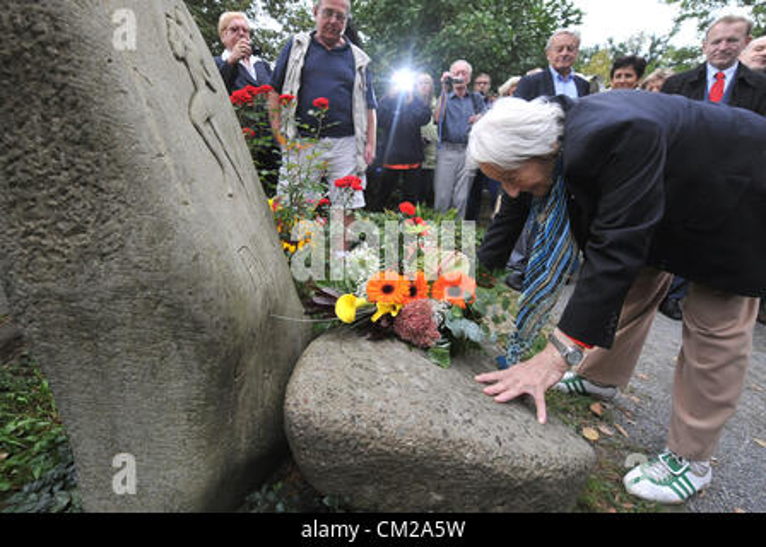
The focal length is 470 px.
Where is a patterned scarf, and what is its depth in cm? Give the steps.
Position in the image: (544, 269)
Edge pixels: (518, 361), (559, 159)
Apparent span = sqrt((559 - 518)**2 + (361 - 159)**2) = 206 px
Physical span ~ 65.0 cm
Depth = focal length * physical span / apparent span = 470 * 65.0 / 206 = 148.3 cm
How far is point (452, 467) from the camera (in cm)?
112.5
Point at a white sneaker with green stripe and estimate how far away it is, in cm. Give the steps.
Position in the image: (669, 479)
Edge pixels: (623, 482), (712, 474)
Apparent span = sqrt((712 - 623)**2 + (482 - 474)**2) = 89 px
Physical span ~ 28.6 cm
Depth = focal length * physical span / apparent span = 470 * 28.6 / 89 = 151.0 cm
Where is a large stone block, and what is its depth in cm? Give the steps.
Position in the image: (423, 435)
Edge pixels: (289, 394), (583, 482)
Apparent span = sqrt((583 - 289)**2 + (482 - 394)**2) = 307 px
Physical span ~ 75.5 cm
Depth = focal length * physical span / apparent span = 470 * 75.5 / 307 = 115.6 cm
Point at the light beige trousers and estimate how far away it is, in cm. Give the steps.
Position in the image: (695, 361)
Edge pixels: (648, 269), (717, 443)
Apparent span = sqrt((717 - 648)**2 + (443 - 269)**2) = 187 px
Physical span ~ 57.4 cm
Depth = focal length * physical span / apparent span = 470 * 57.4 / 187 = 144.3 cm
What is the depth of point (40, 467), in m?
1.368
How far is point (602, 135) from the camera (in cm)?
114.2
